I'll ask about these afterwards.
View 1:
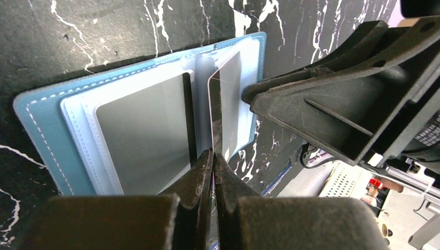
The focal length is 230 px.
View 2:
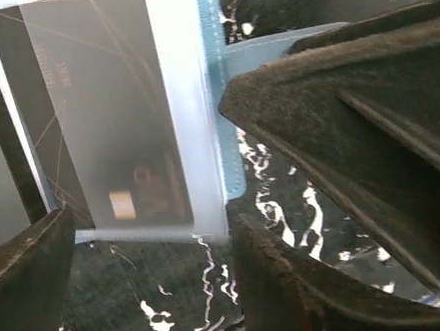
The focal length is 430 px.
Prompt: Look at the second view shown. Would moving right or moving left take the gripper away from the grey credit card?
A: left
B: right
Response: B: right

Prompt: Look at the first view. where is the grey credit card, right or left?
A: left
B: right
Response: A: left

